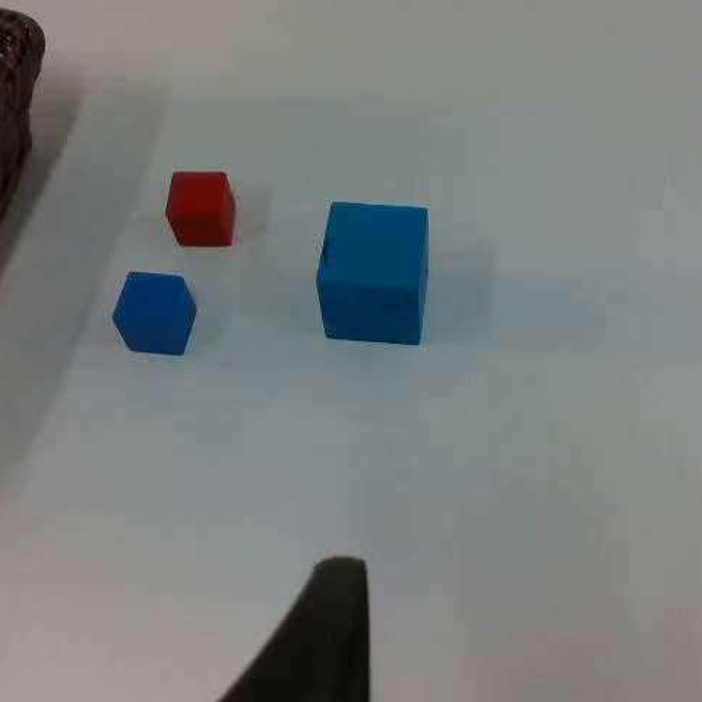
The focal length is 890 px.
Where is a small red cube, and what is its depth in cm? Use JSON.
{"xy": [199, 205], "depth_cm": 47.7}
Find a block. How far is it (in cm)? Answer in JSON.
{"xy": [375, 247], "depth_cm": 42.4}
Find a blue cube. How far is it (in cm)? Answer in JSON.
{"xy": [154, 313], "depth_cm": 43.4}
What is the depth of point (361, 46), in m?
0.606
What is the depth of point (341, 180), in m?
0.527
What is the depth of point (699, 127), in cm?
55.3
